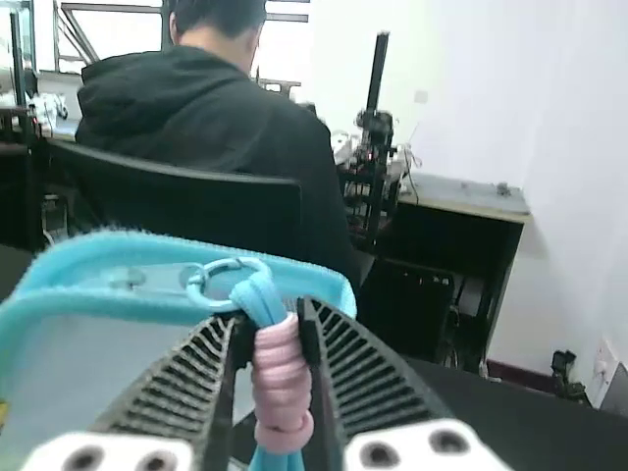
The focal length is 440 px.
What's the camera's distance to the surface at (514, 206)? Depth: 139.7 cm.
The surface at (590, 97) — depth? Around 139.6 cm.
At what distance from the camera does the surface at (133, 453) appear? Maybe 7.0 cm.
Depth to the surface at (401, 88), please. I'd estimate 165.7 cm.
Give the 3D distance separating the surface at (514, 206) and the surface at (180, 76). About 112.2 cm, straight-line.
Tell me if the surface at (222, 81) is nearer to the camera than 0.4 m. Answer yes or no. No
